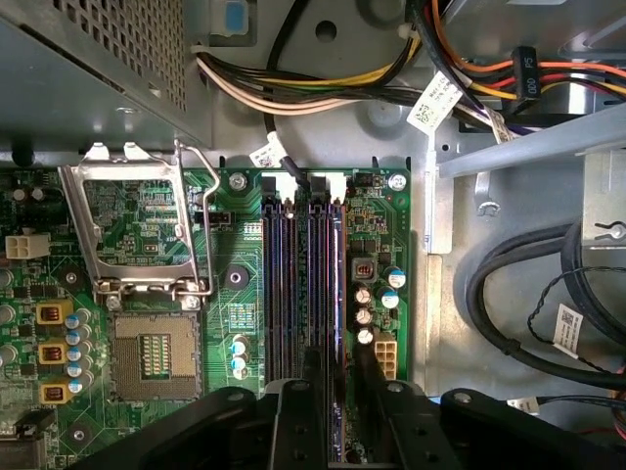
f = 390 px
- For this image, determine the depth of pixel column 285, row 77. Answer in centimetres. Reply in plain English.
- It's roughly 16.9 cm from the lens.
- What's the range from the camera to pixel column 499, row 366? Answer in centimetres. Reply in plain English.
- It's about 20.0 cm away.
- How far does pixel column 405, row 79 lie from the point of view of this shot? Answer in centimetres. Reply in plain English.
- Approximately 17.5 cm.
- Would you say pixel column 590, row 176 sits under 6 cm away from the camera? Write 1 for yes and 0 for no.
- 0
